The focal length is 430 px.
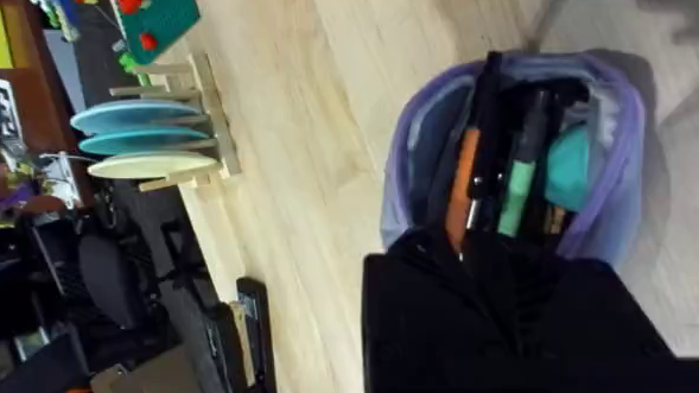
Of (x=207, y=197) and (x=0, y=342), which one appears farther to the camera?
(x=0, y=342)

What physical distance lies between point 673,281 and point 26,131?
161.6cm

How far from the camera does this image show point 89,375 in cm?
179.1

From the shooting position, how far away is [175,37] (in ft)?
1.53

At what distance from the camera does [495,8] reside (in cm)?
24.5

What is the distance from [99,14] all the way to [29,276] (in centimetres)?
179.9

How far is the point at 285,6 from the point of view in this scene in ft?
1.16

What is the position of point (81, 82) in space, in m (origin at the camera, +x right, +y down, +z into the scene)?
(-1.759, -0.747, 2.877)

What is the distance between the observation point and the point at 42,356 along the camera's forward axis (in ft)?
6.09

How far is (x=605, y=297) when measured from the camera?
12.3 cm

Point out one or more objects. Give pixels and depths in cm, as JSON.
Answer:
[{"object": "lavender pouch", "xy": [513, 154], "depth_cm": 20.7}]

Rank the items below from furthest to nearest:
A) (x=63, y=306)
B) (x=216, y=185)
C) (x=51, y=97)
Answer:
(x=63, y=306)
(x=51, y=97)
(x=216, y=185)

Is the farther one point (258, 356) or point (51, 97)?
point (51, 97)

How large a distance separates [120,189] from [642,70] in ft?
10.85

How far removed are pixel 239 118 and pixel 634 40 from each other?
33.2 centimetres

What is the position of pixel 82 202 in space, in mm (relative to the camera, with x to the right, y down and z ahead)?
(-706, 16, 1154)

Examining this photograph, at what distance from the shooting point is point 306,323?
1.436ft

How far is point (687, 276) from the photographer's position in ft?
0.70
